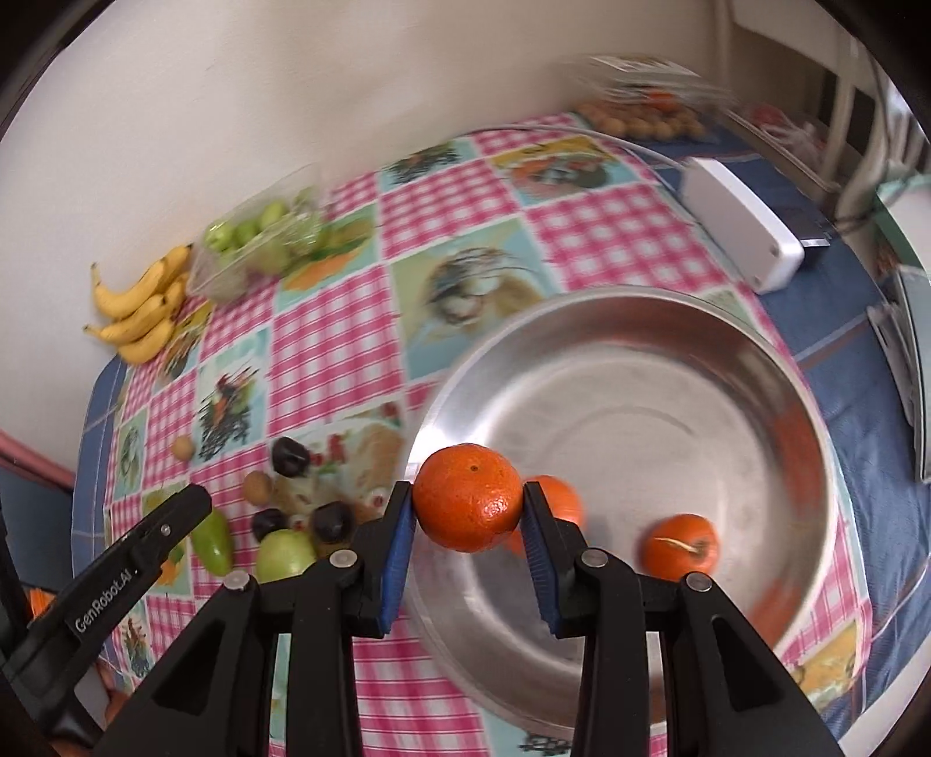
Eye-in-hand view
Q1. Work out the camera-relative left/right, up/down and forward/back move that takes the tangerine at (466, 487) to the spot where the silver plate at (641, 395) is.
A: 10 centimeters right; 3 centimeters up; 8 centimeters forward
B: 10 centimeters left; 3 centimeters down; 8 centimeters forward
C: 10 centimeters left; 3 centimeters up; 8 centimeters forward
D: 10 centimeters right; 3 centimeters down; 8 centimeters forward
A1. A: 10 centimeters right; 3 centimeters up; 8 centimeters forward

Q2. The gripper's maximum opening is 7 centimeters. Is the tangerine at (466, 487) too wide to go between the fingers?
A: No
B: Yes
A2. A: No

